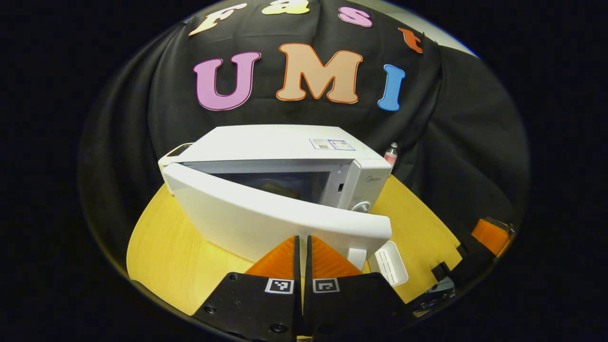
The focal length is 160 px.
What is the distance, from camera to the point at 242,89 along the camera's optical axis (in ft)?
1.588

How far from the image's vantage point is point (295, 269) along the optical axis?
84 mm

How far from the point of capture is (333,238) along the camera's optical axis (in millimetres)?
133

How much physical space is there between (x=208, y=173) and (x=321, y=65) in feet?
1.902

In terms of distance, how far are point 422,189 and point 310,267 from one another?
1.047 metres

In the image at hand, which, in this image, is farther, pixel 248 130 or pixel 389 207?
pixel 389 207

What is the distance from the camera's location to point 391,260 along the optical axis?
26.0 centimetres

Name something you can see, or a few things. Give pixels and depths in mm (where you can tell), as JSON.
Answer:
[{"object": "bench", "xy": [161, 247]}, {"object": "microwave", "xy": [285, 156], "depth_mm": 223}]

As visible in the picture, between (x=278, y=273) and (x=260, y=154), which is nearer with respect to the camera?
(x=278, y=273)

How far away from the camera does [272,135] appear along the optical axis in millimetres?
311

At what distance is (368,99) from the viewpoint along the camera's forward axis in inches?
22.03

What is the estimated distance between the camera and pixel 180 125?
19.80 inches

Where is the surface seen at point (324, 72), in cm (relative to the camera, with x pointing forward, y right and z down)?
(46.5, 7.8, -45.2)

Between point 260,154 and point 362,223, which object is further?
point 260,154

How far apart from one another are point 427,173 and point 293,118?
86.9 centimetres

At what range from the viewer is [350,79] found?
49.3 centimetres

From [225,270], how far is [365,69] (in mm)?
914

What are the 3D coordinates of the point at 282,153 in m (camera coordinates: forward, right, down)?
(0.232, -0.033, -0.036)
